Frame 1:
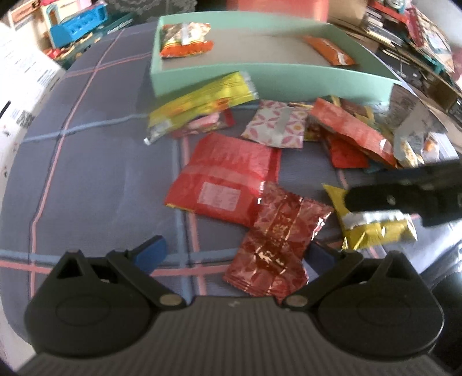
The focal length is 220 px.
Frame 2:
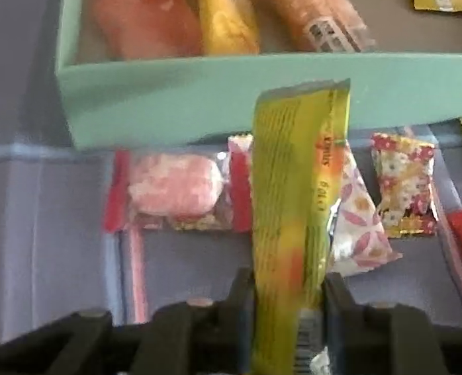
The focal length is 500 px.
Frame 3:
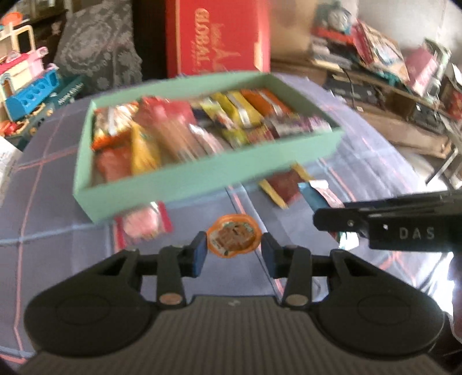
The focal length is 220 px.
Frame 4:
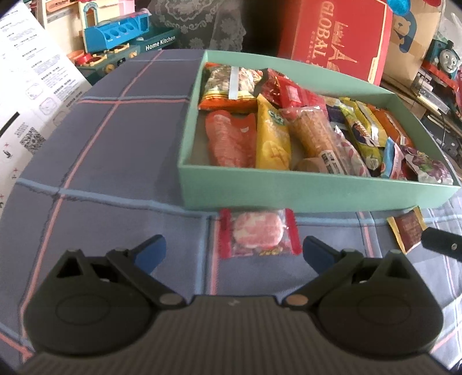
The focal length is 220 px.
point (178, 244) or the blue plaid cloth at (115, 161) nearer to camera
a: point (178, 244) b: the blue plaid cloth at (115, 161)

a

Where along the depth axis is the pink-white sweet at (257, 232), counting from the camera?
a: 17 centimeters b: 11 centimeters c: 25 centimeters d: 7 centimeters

a

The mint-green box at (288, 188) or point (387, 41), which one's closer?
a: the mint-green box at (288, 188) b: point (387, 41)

a

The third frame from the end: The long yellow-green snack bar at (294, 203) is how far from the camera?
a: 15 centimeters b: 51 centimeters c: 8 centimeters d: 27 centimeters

a

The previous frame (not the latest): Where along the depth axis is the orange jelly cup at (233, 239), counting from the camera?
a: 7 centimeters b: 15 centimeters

b

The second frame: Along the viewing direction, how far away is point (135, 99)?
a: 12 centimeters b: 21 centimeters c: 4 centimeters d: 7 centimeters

b

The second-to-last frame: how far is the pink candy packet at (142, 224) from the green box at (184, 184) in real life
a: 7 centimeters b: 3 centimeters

a

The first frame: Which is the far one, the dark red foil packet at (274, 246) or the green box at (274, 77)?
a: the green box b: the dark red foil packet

a

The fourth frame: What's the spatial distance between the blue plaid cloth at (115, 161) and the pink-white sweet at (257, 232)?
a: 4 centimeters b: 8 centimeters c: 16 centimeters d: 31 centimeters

c

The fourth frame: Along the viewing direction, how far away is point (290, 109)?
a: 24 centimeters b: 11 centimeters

a

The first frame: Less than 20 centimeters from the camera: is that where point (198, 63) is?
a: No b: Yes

a

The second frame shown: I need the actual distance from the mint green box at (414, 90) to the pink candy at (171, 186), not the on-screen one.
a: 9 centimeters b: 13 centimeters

b

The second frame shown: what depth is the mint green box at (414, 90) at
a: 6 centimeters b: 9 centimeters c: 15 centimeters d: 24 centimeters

d

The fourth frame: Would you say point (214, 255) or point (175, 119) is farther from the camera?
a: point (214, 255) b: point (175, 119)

b

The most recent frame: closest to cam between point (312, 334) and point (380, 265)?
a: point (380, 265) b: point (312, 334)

b

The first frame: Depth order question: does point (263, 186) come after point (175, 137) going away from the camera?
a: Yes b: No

b

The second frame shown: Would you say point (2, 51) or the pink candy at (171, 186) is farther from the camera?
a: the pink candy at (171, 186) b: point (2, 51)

b

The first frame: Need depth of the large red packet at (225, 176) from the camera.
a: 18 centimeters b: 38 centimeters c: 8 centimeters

a

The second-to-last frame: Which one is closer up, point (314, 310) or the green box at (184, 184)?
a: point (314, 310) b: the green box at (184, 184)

a

